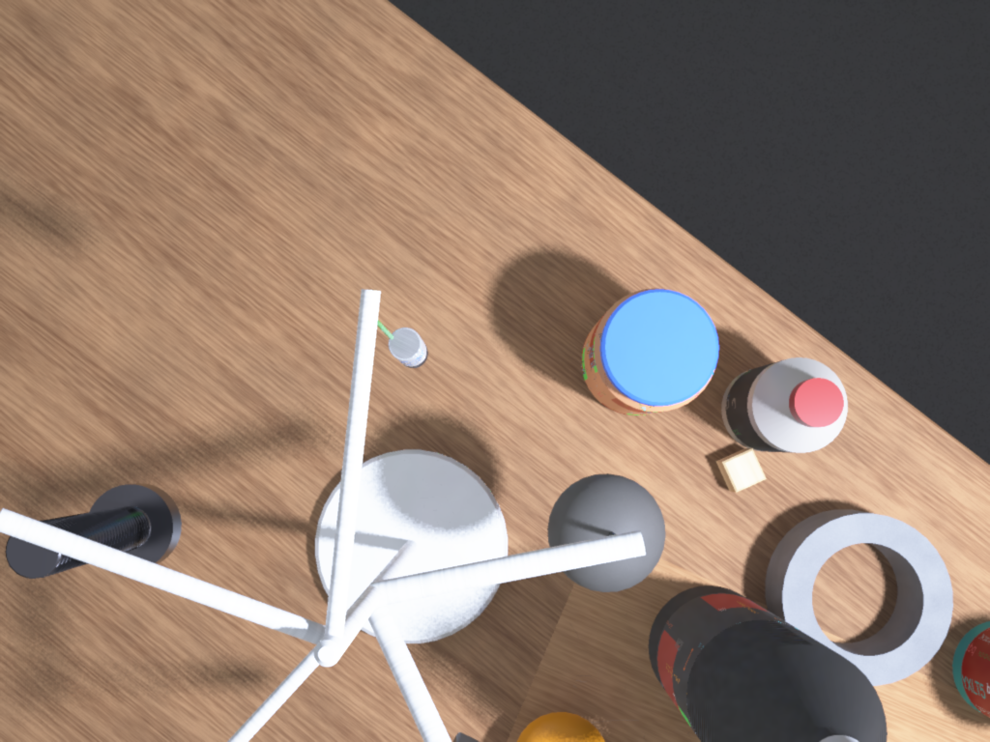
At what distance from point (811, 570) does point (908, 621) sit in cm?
8.2

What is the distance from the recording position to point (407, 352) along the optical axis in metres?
0.471

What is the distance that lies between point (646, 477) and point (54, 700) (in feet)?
1.488

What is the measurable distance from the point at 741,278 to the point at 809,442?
0.160 metres

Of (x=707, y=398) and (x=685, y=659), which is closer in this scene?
(x=685, y=659)

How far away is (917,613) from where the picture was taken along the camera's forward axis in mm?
748

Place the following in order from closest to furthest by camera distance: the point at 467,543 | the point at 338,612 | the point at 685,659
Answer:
the point at 338,612, the point at 685,659, the point at 467,543

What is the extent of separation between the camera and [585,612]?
78.7cm

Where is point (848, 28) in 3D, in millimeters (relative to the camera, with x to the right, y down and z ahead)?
(486, -472, 1506)

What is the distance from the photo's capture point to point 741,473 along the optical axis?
2.529 feet

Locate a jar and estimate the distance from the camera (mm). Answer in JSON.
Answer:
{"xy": [650, 353], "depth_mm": 675}

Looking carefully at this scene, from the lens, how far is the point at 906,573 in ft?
2.508

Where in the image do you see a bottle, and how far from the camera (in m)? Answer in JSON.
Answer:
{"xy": [785, 407], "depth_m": 0.680}

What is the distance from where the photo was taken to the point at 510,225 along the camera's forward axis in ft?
2.645

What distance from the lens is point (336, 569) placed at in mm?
389

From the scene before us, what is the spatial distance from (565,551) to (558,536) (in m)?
0.084

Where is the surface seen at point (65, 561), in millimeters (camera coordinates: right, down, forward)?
(-150, 67, 382)

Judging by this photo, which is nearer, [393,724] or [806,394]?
[806,394]

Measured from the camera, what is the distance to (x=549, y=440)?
2.611 ft
